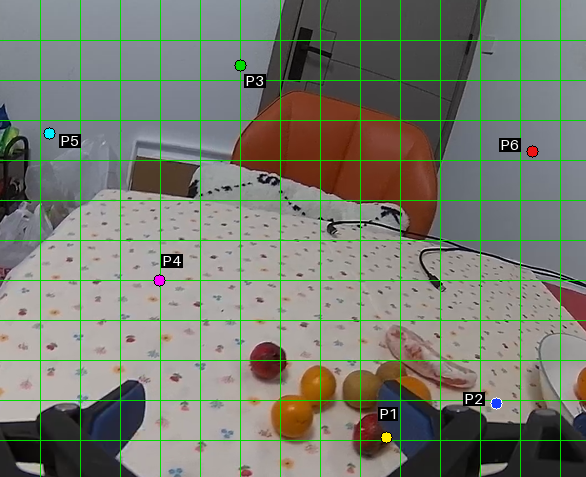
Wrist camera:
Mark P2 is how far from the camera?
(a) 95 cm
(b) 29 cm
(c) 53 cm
b
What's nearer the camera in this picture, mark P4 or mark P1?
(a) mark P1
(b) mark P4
a
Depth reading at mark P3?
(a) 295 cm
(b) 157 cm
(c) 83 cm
b
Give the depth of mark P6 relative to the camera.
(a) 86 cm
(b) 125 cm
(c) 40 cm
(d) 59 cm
b
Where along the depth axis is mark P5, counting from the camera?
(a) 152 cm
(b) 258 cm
a
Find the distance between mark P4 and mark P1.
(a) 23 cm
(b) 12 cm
a
